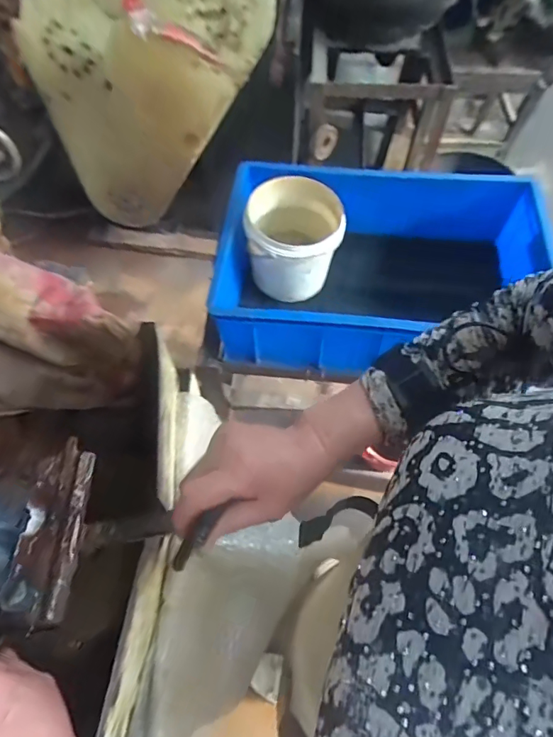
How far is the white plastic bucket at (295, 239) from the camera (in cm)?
76.7
